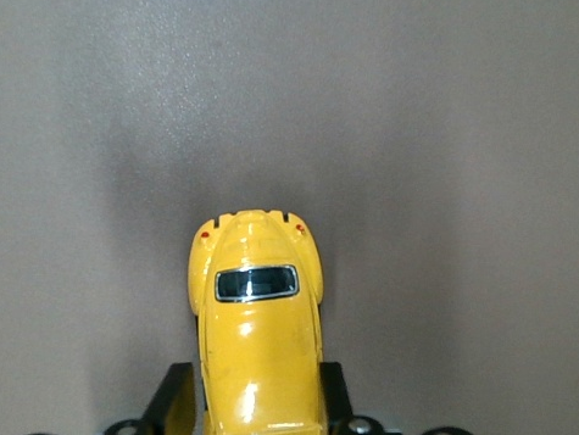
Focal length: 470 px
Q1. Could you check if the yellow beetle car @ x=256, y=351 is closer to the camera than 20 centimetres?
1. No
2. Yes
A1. 2. Yes

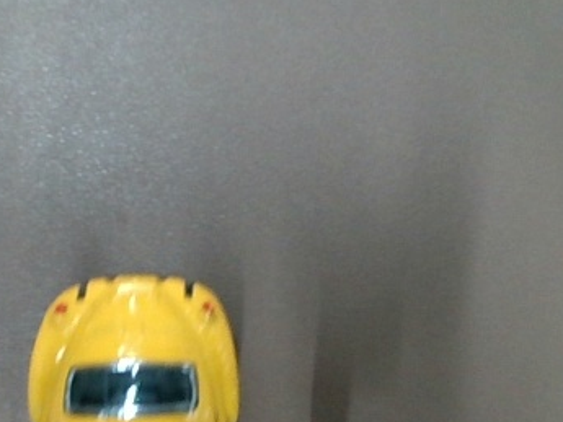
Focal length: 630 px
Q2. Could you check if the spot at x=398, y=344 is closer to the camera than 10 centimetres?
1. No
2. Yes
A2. 1. No

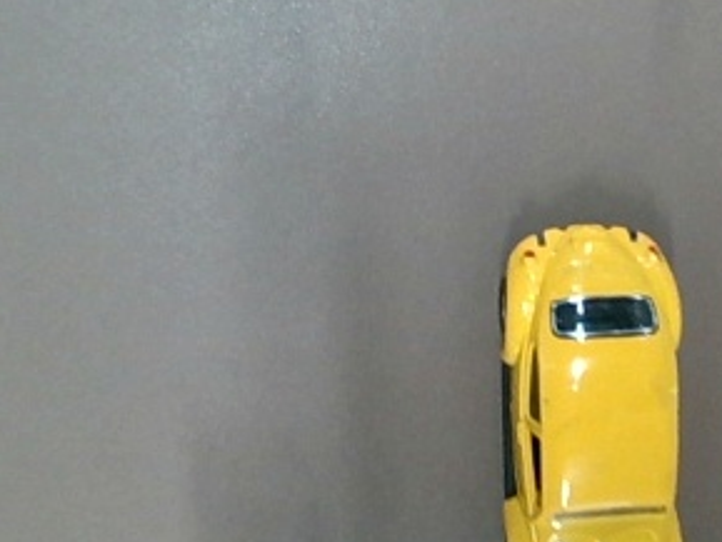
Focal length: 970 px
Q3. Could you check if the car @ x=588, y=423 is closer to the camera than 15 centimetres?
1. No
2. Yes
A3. 1. No

